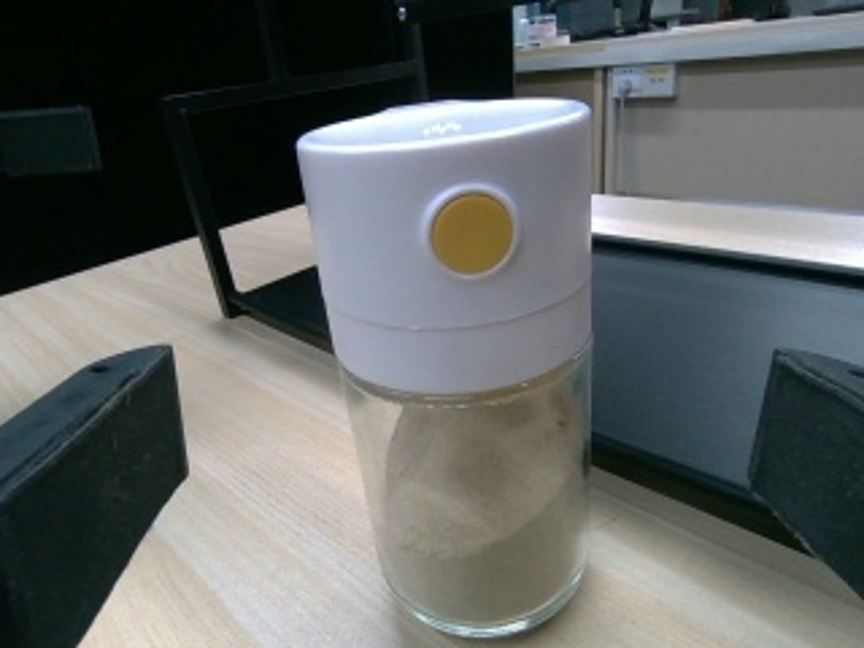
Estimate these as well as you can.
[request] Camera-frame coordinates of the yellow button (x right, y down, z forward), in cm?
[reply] (1.2, -1.8, 11.2)
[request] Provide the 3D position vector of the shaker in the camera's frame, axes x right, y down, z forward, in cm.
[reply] (0.7, -2.6, 10.9)
